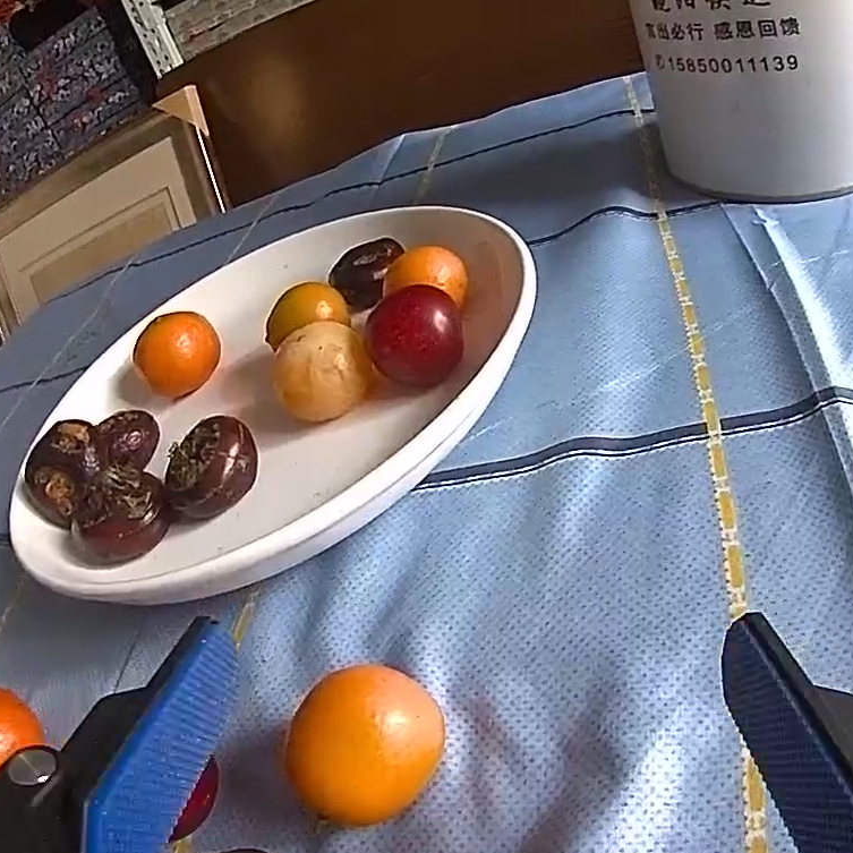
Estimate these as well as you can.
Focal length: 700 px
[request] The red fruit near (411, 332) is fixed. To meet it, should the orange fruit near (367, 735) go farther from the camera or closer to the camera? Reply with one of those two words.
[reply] farther
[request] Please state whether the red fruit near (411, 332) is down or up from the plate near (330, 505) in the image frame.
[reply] up
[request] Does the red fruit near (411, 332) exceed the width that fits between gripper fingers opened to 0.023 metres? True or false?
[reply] True
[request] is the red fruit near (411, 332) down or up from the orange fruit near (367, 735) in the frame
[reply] up
